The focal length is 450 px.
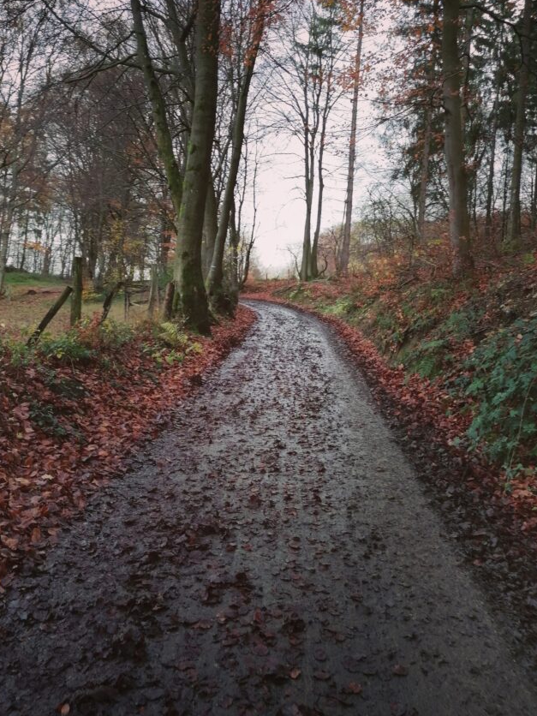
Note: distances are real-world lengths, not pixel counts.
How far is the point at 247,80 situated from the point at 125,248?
1000 centimetres

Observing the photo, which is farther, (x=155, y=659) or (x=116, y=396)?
(x=116, y=396)

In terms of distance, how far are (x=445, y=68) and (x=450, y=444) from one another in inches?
362

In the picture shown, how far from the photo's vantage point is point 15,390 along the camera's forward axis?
5.57 meters

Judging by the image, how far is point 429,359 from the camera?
332 inches

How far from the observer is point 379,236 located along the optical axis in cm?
2537

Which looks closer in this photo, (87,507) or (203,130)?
(87,507)

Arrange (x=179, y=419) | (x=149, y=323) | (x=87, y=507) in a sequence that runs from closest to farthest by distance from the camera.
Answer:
1. (x=87, y=507)
2. (x=179, y=419)
3. (x=149, y=323)

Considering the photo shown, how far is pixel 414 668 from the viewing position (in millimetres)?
2726

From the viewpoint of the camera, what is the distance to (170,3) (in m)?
13.1

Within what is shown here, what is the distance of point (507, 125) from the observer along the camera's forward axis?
772 inches

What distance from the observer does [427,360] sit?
846cm

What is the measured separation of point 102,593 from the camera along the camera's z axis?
10.5 ft

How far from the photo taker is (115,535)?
391 cm

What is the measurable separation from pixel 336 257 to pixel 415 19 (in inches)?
785

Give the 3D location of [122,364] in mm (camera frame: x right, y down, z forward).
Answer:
(-2625, 109, 8092)

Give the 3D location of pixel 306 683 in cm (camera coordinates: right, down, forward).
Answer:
(21, 184, 260)

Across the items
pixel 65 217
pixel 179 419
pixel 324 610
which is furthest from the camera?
pixel 65 217

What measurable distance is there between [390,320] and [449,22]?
7033mm

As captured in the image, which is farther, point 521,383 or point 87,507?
point 521,383

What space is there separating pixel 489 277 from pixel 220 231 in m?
9.53

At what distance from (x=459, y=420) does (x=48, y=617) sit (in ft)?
17.7

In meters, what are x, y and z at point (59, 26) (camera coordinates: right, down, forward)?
(-4.82, -7.64, 10.14)
